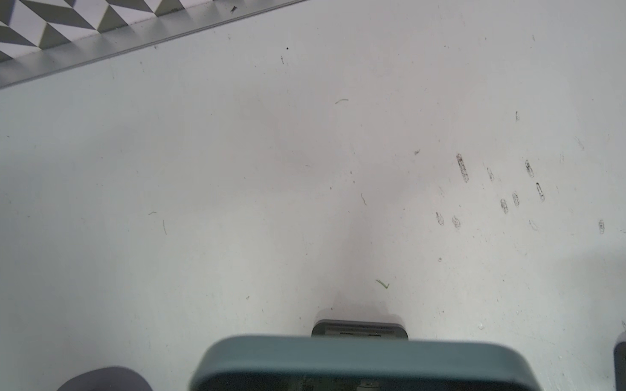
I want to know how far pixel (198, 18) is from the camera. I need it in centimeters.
Somewhere near 27.0 centimeters.

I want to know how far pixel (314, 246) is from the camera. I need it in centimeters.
Somewhere near 21.8 centimeters.

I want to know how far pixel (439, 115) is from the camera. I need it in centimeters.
Somewhere near 22.8 centimeters.

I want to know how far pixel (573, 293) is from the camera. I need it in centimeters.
Somewhere near 18.7 centimeters.

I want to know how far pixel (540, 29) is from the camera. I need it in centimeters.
Somewhere near 23.2 centimeters.

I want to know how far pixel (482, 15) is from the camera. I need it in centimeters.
Somewhere near 24.2 centimeters.

